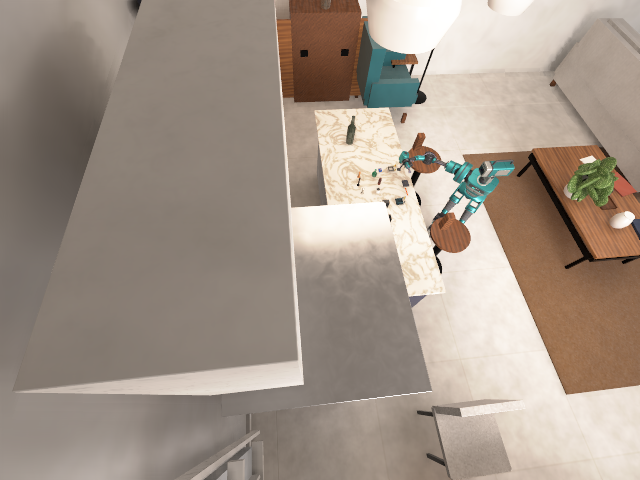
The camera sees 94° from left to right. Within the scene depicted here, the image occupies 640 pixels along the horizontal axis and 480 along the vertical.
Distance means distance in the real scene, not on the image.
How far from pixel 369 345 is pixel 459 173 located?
6.643ft

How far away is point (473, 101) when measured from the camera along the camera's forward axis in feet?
15.522

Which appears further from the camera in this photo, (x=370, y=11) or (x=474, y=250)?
(x=474, y=250)

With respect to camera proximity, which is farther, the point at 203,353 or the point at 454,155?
the point at 454,155

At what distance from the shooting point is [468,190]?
2.763 m

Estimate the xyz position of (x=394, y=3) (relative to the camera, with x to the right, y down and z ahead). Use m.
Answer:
(0.311, -0.989, 1.245)

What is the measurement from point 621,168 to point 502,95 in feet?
6.385

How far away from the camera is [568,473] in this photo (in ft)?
8.261

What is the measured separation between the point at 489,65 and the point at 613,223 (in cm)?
332.0

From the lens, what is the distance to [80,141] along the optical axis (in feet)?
2.499

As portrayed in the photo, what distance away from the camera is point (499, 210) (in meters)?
3.744

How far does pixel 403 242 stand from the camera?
7.954ft

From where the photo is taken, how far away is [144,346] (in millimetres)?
336

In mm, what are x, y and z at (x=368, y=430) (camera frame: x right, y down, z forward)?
(424, 1666, 2604)

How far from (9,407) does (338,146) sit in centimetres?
275.0

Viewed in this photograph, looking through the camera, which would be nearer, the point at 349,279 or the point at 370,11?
the point at 349,279

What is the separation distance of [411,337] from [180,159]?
3.145 feet

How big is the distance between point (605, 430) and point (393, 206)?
9.125ft

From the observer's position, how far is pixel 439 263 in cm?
336.2

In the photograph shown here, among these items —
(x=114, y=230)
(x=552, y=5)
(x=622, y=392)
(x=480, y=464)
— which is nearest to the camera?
(x=114, y=230)

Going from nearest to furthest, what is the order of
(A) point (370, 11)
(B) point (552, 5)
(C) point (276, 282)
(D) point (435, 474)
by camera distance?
(C) point (276, 282) → (A) point (370, 11) → (D) point (435, 474) → (B) point (552, 5)

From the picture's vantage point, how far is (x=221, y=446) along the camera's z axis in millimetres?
1776

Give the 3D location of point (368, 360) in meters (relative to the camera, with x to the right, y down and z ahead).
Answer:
(0.170, 0.422, 1.042)
